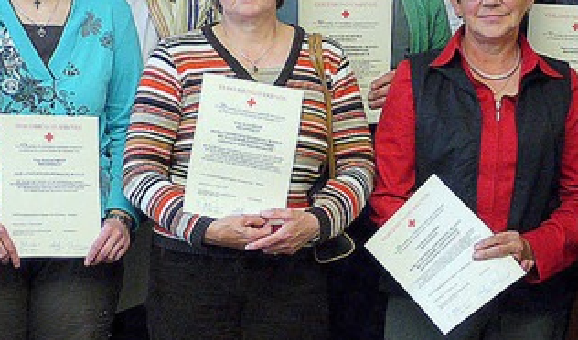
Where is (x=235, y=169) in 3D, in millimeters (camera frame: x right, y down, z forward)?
(-117, -2, 2412)

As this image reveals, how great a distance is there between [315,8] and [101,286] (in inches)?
35.5

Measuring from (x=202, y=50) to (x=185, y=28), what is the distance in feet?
1.77

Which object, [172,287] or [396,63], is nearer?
[172,287]

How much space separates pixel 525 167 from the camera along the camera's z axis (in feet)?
8.35

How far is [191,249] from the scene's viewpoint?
7.98 feet

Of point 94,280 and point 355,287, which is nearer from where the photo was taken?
point 94,280

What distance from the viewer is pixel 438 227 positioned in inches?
99.3

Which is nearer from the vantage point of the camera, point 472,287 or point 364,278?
point 472,287

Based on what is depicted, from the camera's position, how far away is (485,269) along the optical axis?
8.18ft

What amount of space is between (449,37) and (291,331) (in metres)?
1.02

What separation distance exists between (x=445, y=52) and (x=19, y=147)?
100 cm

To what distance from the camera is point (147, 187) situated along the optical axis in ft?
7.86

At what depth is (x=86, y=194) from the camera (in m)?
2.50

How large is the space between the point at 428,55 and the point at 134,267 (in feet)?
3.30

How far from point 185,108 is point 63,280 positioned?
0.48m

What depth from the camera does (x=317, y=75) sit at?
2.50 meters

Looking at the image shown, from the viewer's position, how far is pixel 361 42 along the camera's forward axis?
289 centimetres

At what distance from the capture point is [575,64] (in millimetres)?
2863

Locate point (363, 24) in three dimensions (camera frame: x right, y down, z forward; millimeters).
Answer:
(191, -375, 2892)

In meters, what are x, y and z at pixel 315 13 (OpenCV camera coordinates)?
(0.07, -0.40, 2.87)
